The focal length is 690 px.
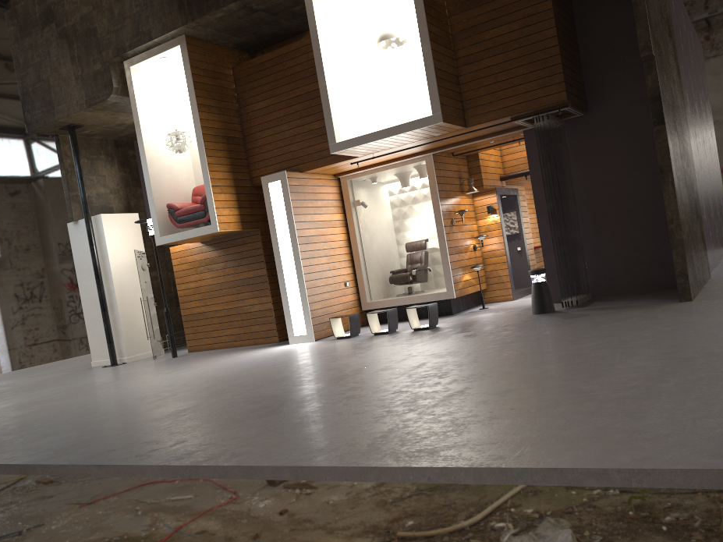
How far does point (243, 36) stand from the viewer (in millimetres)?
12923

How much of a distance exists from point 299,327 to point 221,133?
3.84 meters

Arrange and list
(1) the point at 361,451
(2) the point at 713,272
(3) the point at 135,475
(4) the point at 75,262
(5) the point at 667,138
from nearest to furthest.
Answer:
(1) the point at 361,451 → (3) the point at 135,475 → (5) the point at 667,138 → (2) the point at 713,272 → (4) the point at 75,262

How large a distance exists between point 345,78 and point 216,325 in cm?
563

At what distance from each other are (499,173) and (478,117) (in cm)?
428

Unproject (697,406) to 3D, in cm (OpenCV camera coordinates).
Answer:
(197, 79, 404)

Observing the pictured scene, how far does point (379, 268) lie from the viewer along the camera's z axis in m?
14.3

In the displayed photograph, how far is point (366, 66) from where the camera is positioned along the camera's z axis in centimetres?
1246

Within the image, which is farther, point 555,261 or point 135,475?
point 555,261

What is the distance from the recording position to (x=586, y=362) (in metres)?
6.02

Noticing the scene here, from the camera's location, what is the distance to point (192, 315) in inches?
567

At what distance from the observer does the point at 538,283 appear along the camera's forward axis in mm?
10641

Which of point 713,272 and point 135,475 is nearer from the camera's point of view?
point 135,475

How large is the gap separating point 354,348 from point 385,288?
4474mm

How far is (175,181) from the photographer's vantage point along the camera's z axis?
13.6 m

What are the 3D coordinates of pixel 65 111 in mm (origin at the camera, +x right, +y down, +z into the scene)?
(-5839, -3155, 13696)

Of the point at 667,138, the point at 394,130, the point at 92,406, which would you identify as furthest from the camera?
the point at 394,130

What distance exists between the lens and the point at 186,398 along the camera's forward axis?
7826 millimetres

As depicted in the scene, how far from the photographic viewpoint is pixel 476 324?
35.1ft

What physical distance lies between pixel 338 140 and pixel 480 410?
723 cm

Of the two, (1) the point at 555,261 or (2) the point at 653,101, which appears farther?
(1) the point at 555,261

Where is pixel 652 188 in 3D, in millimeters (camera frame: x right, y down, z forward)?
(4608, -1306, 11063)

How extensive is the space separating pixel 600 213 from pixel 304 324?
5.40 m
